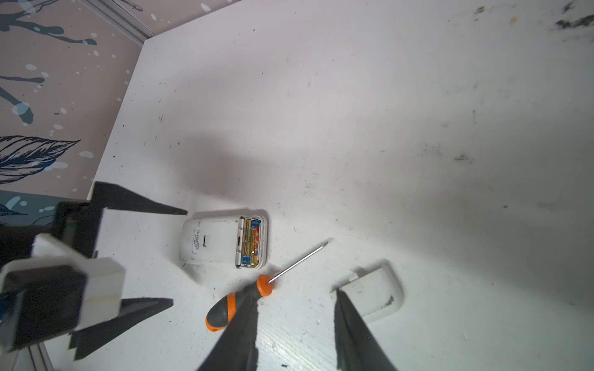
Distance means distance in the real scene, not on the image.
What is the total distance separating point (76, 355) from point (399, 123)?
1.084 feet

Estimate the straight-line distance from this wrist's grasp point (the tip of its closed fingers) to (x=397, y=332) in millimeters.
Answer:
112

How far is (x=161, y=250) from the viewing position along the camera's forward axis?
31.6 cm

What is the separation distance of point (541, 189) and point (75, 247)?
35.0 cm

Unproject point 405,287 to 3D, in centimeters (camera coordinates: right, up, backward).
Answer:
(8.3, -7.5, -15.9)

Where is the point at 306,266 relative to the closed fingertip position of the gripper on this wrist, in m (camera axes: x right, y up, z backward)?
(0.011, -0.026, -0.106)

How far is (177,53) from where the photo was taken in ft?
1.461

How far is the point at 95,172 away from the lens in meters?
0.567

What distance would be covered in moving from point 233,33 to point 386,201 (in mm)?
362

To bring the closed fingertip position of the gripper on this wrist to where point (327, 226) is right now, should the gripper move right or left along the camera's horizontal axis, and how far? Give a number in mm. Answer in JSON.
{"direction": "right", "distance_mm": 31}

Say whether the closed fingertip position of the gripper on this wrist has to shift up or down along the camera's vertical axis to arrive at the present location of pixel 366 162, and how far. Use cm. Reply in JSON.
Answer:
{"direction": "up", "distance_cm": 6.8}

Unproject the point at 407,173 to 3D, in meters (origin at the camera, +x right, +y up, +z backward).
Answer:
(0.094, 0.007, -0.177)

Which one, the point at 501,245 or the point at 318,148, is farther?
the point at 318,148

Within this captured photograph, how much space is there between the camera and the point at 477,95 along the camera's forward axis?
0.165 meters

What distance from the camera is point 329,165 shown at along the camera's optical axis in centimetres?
21.3

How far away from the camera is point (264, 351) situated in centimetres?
20.2

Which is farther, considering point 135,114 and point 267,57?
point 135,114

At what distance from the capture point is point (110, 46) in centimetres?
55.2

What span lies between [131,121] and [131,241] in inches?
10.84

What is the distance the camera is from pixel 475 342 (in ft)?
0.441

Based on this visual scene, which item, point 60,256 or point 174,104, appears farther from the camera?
point 174,104

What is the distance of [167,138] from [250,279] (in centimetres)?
30.0

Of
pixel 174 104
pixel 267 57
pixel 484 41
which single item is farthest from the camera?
pixel 174 104

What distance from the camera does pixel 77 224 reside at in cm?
17.5

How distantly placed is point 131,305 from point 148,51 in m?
0.572

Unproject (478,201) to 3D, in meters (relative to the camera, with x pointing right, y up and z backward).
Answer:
(0.131, -0.013, -0.150)

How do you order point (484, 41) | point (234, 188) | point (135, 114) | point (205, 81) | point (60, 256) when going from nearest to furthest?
1. point (60, 256)
2. point (484, 41)
3. point (234, 188)
4. point (205, 81)
5. point (135, 114)
